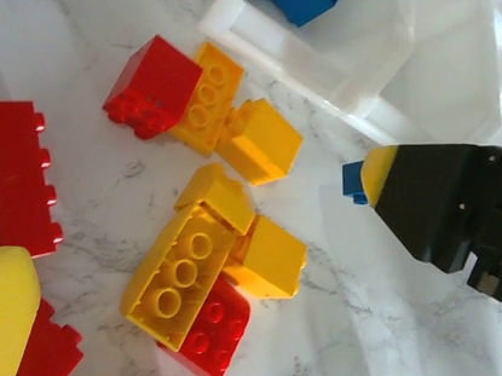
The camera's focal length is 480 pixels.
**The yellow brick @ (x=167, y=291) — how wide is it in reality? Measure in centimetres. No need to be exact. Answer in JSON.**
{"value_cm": 4}

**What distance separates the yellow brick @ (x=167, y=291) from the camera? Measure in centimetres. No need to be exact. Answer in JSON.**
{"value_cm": 23}

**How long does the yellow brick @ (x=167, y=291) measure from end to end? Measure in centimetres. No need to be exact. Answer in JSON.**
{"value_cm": 6}

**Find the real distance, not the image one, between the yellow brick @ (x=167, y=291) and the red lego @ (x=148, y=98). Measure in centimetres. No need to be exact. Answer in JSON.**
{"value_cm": 9}

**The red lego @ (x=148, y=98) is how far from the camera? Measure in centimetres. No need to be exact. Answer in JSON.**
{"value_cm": 23}

